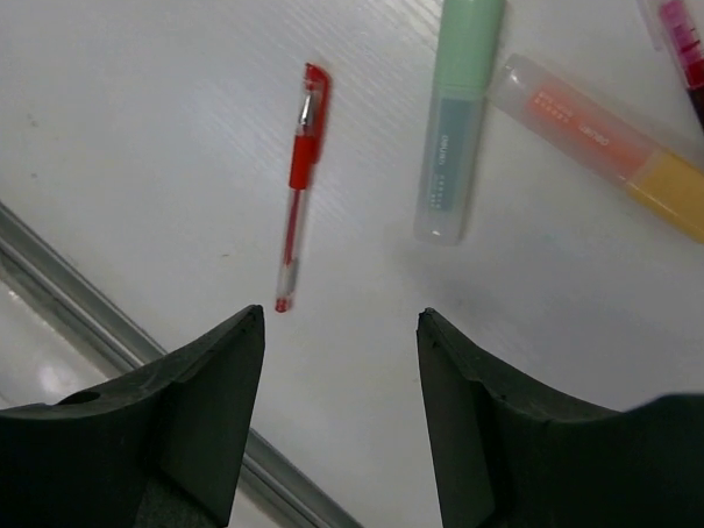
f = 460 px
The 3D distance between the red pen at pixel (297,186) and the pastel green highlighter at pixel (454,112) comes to 0.093 m.
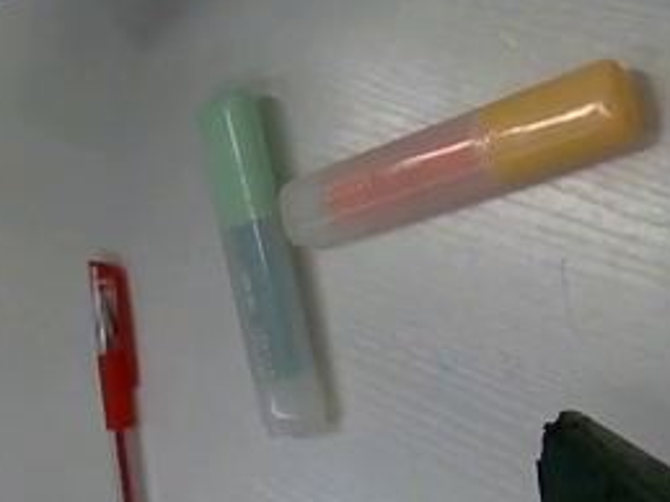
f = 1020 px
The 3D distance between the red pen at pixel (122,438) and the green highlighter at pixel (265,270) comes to 0.098 m.
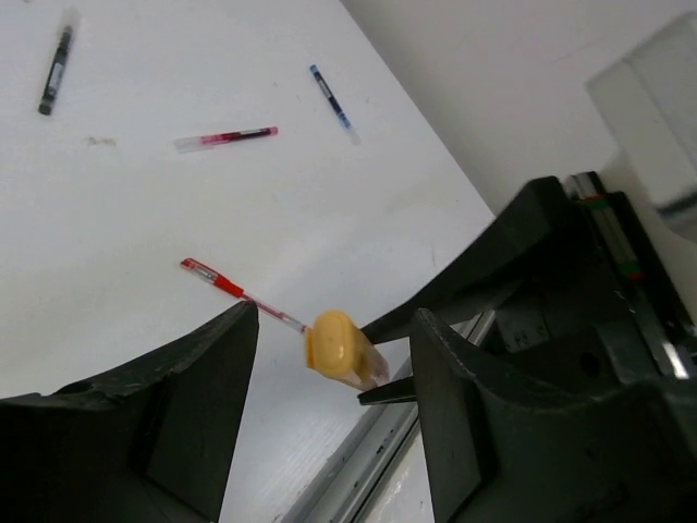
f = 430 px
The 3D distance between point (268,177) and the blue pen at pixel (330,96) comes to 0.209 m.
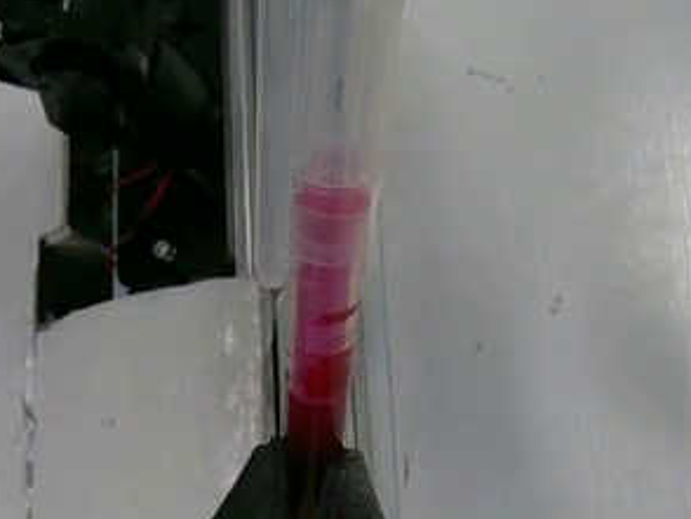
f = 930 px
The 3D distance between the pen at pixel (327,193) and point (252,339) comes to 0.375 m.
